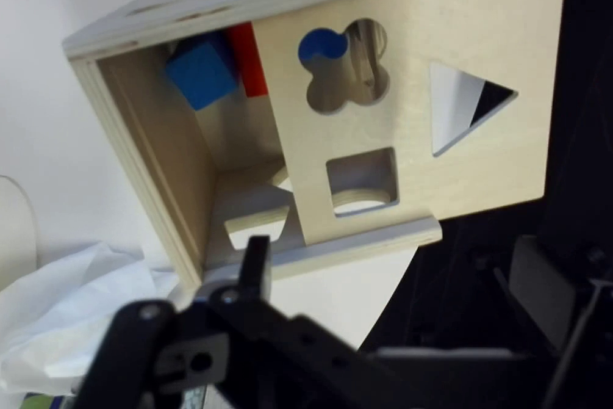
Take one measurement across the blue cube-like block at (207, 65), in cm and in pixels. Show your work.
Real size: about 3.7 cm
Edges: (175, 84), (232, 52)
Apparent size = sqrt((232 - 175)^2 + (84 - 52)^2) = 65 px
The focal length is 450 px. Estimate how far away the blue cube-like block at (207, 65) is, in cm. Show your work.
Depth = focal length * real size / apparent size = 450 * 3.7 / 65 = 25.6 cm
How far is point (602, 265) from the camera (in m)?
1.44
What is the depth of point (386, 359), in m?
0.09
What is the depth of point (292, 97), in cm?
19.8
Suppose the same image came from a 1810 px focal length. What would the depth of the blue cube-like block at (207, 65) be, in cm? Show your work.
Depth = focal length * real size / apparent size = 1810 * 3.7 / 65 = 103.0 cm
